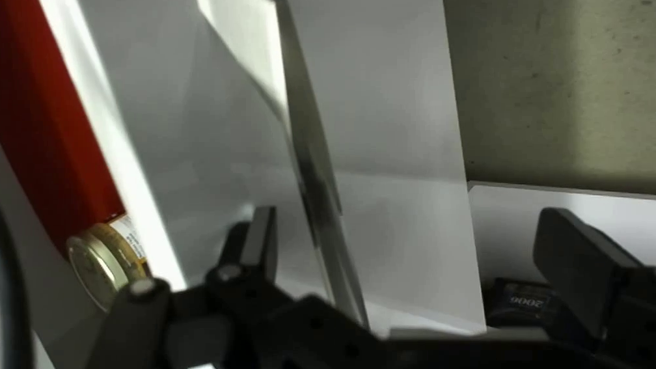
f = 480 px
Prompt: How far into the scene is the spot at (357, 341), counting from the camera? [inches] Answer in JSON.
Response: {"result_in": 3.4}

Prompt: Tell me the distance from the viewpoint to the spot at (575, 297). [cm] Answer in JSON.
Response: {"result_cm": 14.1}

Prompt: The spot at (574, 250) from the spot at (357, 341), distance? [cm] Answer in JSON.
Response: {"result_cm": 8.7}

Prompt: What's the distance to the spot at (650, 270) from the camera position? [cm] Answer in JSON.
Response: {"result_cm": 12.2}

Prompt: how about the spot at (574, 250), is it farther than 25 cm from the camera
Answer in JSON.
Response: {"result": false}

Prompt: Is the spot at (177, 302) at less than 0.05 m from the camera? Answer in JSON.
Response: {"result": false}

